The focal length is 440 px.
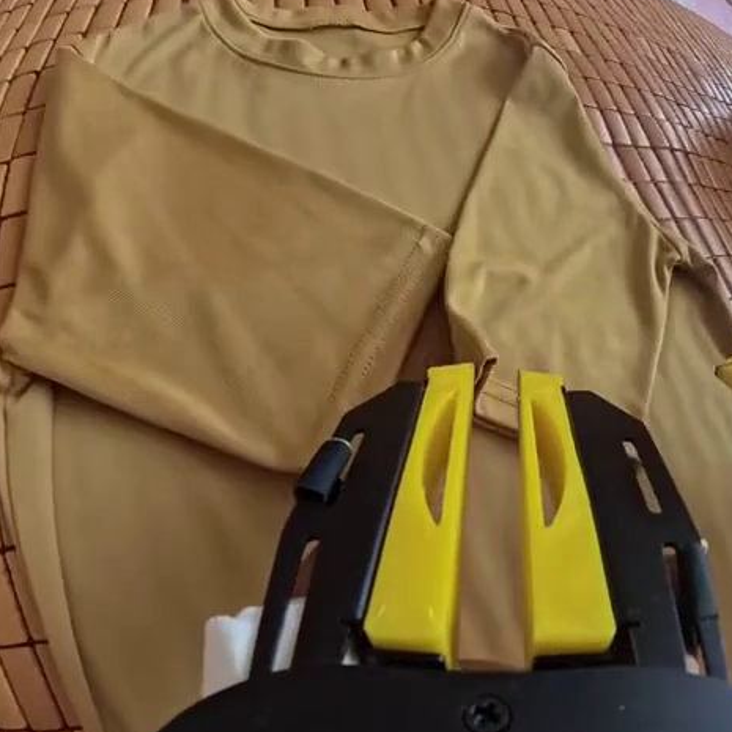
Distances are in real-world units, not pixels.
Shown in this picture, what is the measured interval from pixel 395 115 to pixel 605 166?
164 mm

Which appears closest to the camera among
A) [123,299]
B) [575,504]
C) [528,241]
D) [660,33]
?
[575,504]

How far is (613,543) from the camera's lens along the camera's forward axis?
64 mm

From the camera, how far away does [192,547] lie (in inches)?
6.90

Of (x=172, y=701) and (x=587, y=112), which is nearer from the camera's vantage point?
(x=172, y=701)

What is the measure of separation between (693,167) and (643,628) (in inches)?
17.41

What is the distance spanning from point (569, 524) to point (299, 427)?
0.143 meters

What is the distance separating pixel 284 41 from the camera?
26.2 centimetres

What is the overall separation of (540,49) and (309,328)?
12.80 inches

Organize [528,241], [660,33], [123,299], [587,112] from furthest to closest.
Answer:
[660,33]
[587,112]
[528,241]
[123,299]

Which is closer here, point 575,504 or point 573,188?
point 575,504

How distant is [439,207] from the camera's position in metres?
0.249

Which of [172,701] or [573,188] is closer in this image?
[172,701]

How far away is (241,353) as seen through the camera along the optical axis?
7.99 inches

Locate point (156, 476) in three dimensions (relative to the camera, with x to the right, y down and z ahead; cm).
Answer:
(-9.1, 4.5, 18.1)

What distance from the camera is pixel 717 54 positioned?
0.440m

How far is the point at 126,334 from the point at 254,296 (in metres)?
0.062

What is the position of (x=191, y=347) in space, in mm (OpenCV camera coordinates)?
(-80, -8, 200)

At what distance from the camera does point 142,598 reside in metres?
0.165

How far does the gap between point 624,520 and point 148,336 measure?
7.84 inches

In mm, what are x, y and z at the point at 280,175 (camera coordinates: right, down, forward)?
(-51, -102, 235)

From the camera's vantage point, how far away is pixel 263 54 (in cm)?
25.7

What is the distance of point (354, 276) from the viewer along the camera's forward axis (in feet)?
0.737
